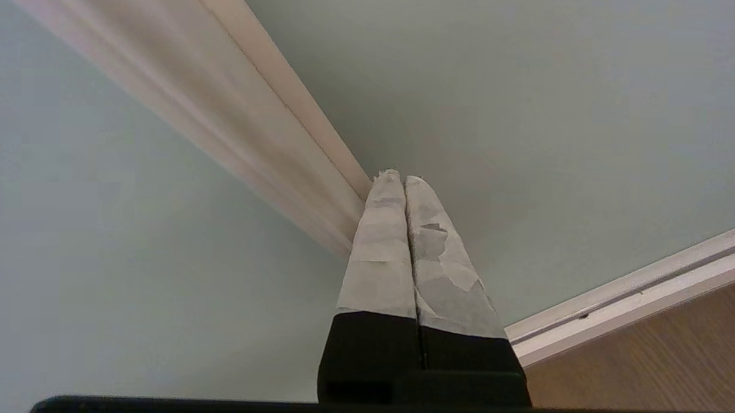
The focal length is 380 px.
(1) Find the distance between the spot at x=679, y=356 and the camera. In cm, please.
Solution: 57.4 cm.
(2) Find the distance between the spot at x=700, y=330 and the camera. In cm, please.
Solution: 58.4 cm.
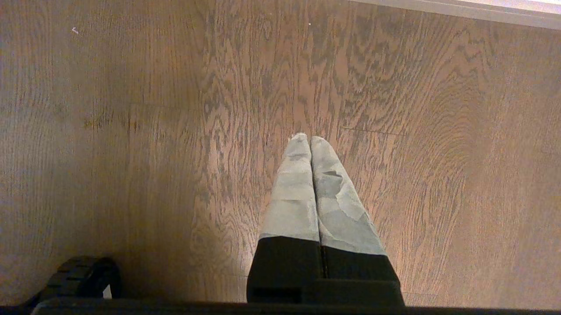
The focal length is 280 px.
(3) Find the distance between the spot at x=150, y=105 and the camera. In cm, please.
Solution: 50.9 cm.
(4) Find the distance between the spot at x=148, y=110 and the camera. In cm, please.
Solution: 51.0 cm.
